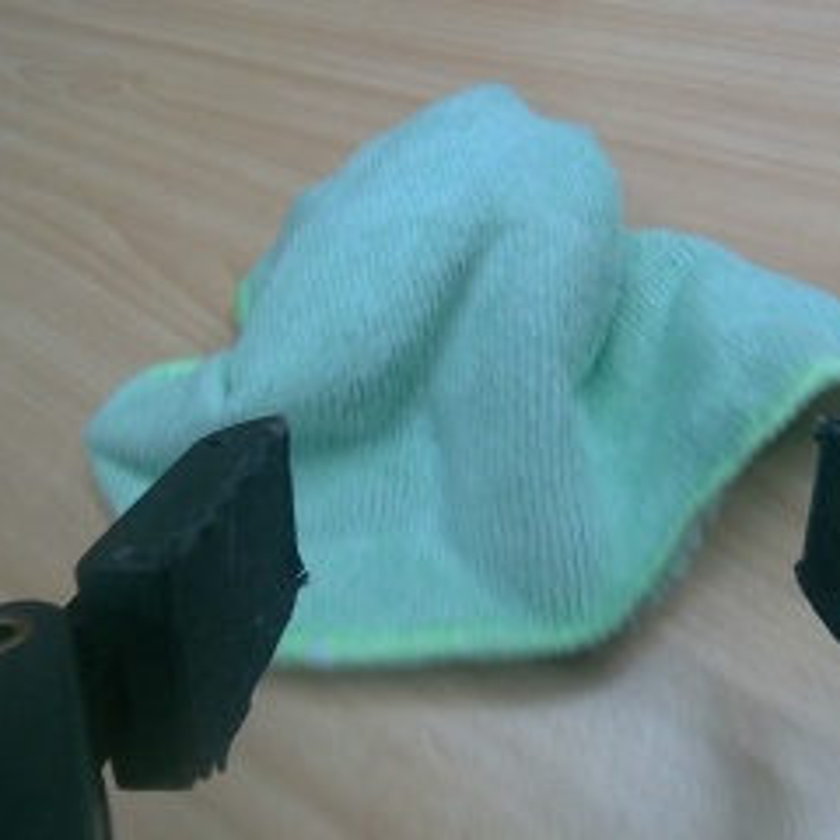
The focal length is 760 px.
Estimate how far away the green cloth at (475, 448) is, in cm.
16.4
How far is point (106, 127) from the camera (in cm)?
29.5
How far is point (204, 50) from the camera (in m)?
0.326
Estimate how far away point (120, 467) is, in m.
0.168
